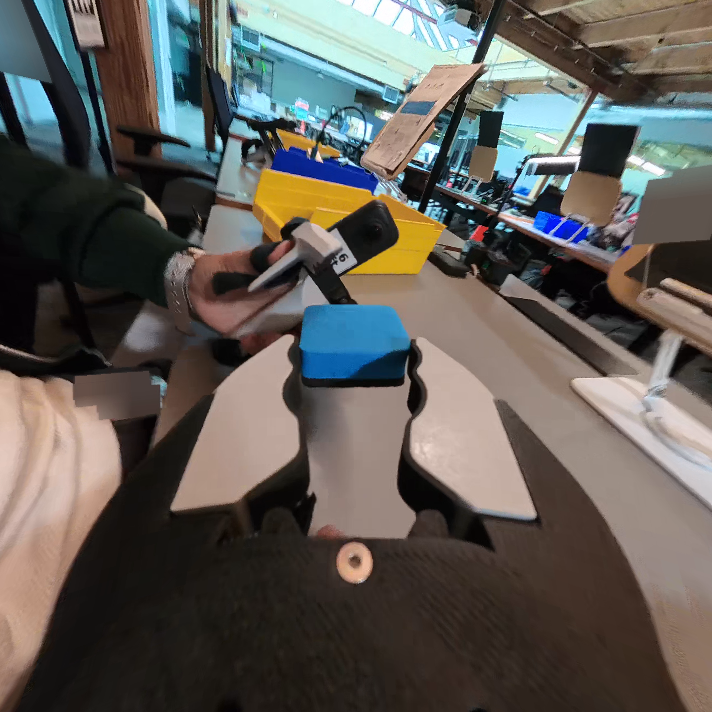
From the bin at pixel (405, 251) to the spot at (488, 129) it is 2.595 metres.
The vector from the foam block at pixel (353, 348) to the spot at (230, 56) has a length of 7.016 metres.
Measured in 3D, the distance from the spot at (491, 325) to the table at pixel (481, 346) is 0.095 metres.
